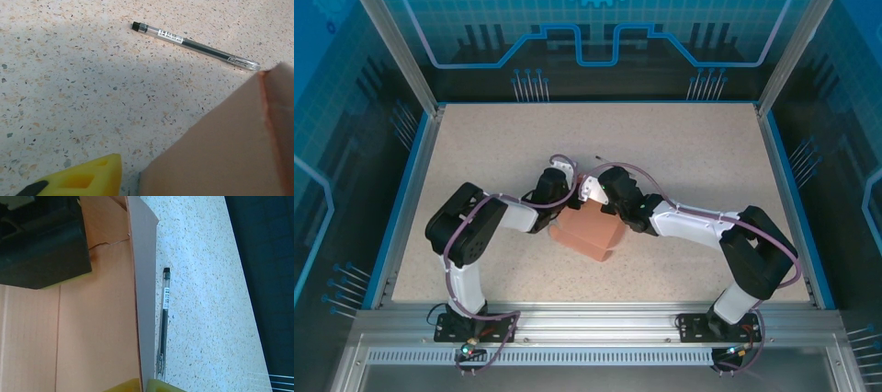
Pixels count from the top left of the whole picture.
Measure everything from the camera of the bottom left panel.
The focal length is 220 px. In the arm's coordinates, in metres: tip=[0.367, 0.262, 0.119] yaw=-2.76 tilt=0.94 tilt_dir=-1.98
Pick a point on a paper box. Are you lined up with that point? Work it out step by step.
Paper box: pixel (96, 340)
Where the gripper would land if lowered vertically: (51, 369)
Gap right in the picture ~ 0.015 m
Gap up in the picture ~ 0.021 m
Picture right, in the arm's axes = (cos(yaw), sin(yaw)) = (cos(-2.76), sin(-2.76)) = (-0.928, -0.372)
Picture up, in the arm's axes = (-sin(yaw), cos(yaw)) = (0.372, -0.928)
Move = gap right * picture right + gap up * picture up = 0.015 * (-0.928, -0.372) + 0.021 * (0.372, -0.928) = (-0.006, -0.025) m
New position = tip + move = (0.367, 0.262) + (-0.006, -0.025) = (0.361, 0.237) m
Length of the move = sqrt((-0.006)**2 + (-0.025)**2) = 0.026 m
Lined up (within 0.02 m)? 0.026 >= 0.02, so no
